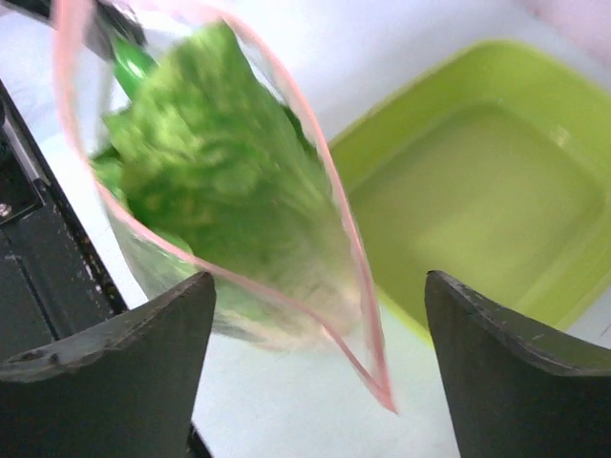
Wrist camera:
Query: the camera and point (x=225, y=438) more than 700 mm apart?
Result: No
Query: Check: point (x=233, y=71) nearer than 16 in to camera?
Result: Yes
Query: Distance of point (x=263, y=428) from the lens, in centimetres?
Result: Approx. 39.0 cm
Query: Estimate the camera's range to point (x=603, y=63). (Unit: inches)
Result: Approx. 22.7 in
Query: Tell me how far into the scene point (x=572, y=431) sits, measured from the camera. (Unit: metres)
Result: Approx. 0.062 m
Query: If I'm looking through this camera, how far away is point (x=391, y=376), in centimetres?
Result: Approx. 40.2 cm
